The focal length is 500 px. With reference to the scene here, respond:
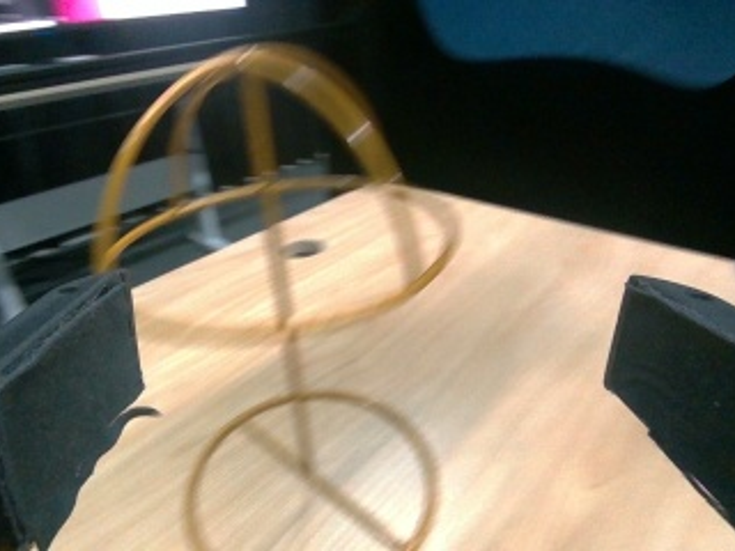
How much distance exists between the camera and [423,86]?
1655mm

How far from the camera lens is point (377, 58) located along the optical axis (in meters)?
1.602

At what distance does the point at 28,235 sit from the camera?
1557mm

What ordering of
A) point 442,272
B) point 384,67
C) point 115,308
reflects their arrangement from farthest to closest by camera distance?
point 384,67
point 442,272
point 115,308

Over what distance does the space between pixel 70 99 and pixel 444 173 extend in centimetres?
131.3

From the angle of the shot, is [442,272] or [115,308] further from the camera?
[442,272]

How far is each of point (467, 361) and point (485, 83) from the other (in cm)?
135.4

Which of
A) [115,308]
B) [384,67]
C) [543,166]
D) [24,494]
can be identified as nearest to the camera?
[24,494]

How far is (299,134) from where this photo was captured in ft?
8.694

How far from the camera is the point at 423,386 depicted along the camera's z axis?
399 mm

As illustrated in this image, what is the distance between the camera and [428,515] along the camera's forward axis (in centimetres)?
30.0

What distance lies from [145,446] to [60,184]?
1.657 meters

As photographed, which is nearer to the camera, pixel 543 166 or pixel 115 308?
pixel 115 308

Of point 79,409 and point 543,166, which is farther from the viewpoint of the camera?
point 543,166

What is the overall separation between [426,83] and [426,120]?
120 millimetres

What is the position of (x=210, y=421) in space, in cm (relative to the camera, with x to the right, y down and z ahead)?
(-12.0, 11.1, 37.1)

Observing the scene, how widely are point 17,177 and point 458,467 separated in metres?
1.787

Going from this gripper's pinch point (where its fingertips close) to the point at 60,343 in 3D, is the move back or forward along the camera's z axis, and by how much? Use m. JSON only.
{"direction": "back", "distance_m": 0.047}

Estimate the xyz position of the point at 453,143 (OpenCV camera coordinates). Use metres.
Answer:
(0.290, -0.451, 1.733)

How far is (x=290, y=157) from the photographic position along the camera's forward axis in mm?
2706

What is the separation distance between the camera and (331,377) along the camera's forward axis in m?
0.412

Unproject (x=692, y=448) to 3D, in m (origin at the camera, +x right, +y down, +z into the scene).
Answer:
(0.049, 0.026, 0.079)

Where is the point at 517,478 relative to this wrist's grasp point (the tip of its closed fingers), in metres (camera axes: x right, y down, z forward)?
(0.094, 0.121, 0.209)

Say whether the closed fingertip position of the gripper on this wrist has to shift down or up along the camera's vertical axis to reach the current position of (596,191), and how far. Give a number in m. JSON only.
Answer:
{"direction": "up", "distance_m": 0.229}

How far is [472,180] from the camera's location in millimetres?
1744

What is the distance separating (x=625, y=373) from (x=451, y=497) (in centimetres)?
25.0

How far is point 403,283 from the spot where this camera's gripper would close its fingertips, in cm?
42.5
